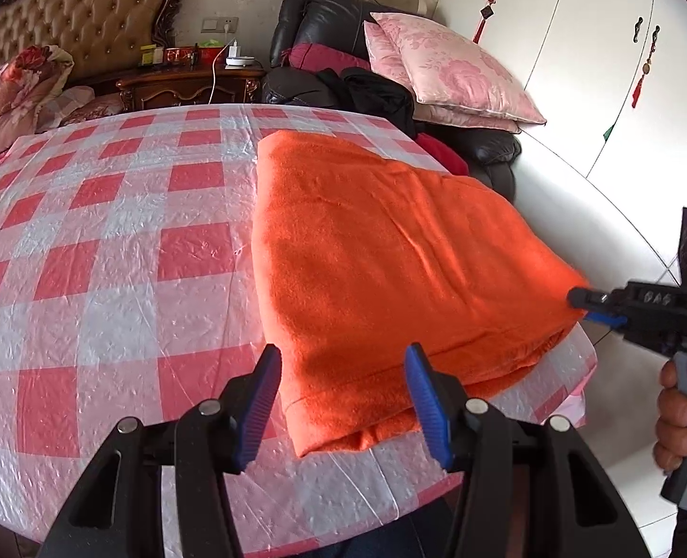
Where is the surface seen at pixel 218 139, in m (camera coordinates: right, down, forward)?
(-0.162, -0.181, 0.327)

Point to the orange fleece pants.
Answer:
(384, 261)

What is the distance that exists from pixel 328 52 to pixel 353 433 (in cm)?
112.2

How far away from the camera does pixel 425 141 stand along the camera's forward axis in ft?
2.18

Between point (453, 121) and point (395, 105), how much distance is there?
0.793ft

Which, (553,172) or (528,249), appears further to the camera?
(553,172)

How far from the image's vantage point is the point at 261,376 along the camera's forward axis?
94 mm

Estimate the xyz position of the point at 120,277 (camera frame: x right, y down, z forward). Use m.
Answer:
(-0.155, -0.001, 0.161)

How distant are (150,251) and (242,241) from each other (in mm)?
72

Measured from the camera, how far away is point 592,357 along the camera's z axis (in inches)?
8.87

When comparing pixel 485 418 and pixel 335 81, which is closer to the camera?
pixel 485 418

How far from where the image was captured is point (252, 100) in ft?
3.07

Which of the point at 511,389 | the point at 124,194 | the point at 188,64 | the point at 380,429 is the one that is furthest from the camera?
the point at 188,64

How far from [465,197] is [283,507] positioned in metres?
0.30

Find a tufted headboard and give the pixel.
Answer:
(79, 18)

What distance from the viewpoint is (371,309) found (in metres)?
0.17

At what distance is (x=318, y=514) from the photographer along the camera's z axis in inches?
4.20

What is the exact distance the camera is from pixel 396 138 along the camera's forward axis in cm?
47.7

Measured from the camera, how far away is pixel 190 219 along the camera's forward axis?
8.43 inches
